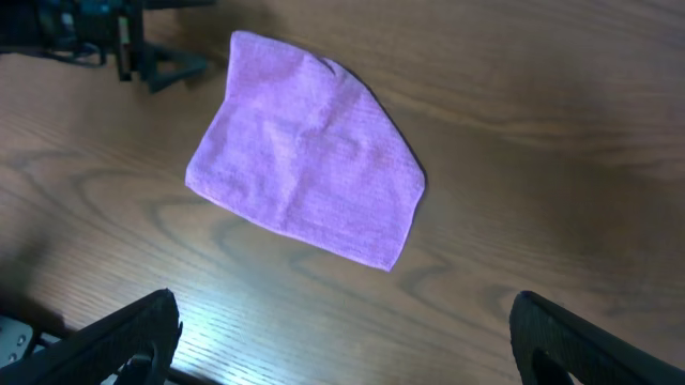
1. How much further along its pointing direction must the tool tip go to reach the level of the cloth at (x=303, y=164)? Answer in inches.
13.3 inches.
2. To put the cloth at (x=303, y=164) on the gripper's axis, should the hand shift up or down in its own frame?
Down.
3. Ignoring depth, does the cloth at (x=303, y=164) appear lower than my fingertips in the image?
No.
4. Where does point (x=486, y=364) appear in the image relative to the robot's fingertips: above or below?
Below.
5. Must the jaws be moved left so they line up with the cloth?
Yes.
